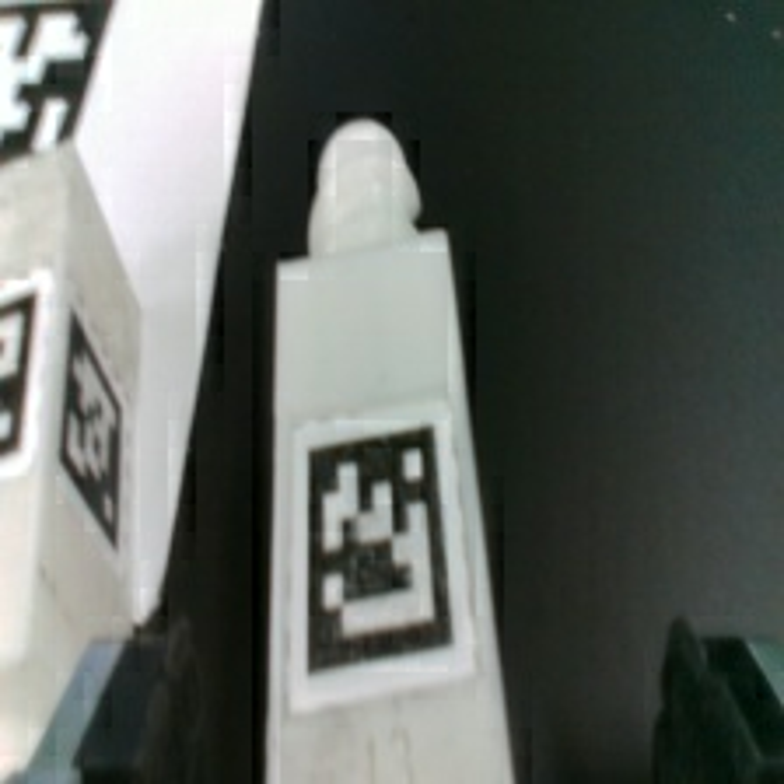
Please work out how wide the blk-and-wht square tag is. Answer in a sentence.
=> Side to side, the width of the blk-and-wht square tag is about 0.7 inches.
